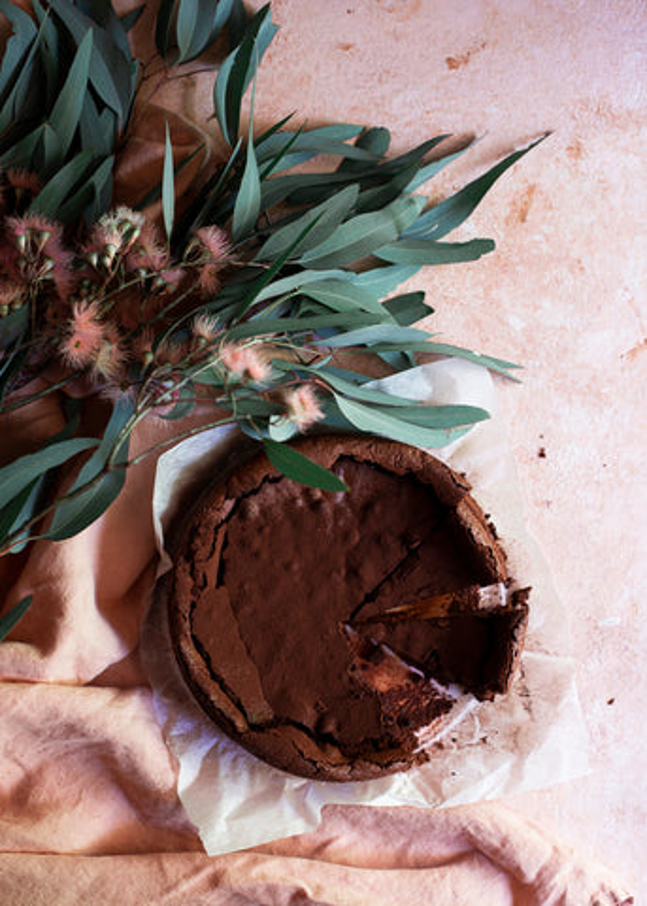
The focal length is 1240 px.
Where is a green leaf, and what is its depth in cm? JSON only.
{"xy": [449, 353], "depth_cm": 80.1}
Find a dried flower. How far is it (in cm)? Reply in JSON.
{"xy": [82, 336], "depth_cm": 71.6}
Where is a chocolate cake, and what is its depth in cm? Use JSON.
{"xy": [342, 606], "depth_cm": 79.7}
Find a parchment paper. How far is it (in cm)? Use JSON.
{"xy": [474, 729], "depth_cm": 83.7}
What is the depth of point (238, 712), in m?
0.786
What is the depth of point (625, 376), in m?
0.885
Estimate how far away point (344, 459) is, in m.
0.803
